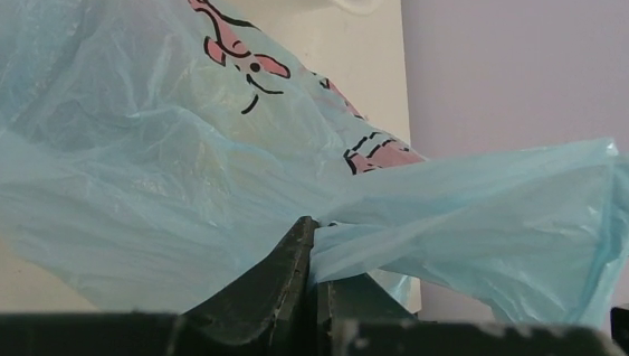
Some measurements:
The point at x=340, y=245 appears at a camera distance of twelve centimetres.
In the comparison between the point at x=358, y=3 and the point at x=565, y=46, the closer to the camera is the point at x=358, y=3.
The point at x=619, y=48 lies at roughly seventy-six centimetres from the camera.
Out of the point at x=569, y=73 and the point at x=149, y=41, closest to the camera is the point at x=149, y=41.
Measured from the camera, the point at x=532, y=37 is eighty-four centimetres away.
